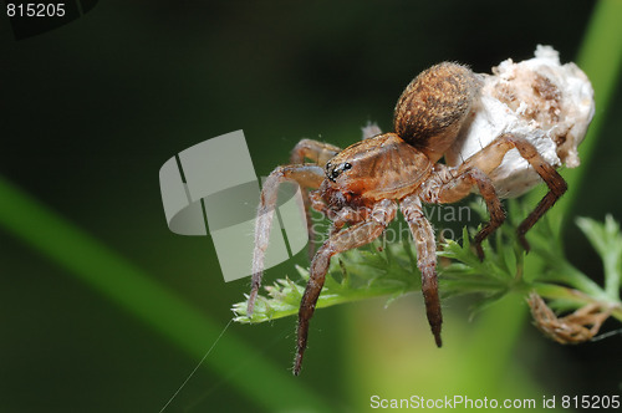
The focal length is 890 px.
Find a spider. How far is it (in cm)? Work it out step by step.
Pixel: (397, 184)
Edges: (253, 271), (516, 134)
Size in pixels = √((516 − 253)² + (271 − 134)²) = 297 px
Actual size ≈ 1.4 cm
Distance from the camera = focal length × actual size / size in pixels = 890 × 1.4 / 297 = 4.2 cm
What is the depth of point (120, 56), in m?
0.054
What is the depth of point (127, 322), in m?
0.048
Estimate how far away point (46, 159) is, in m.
0.053
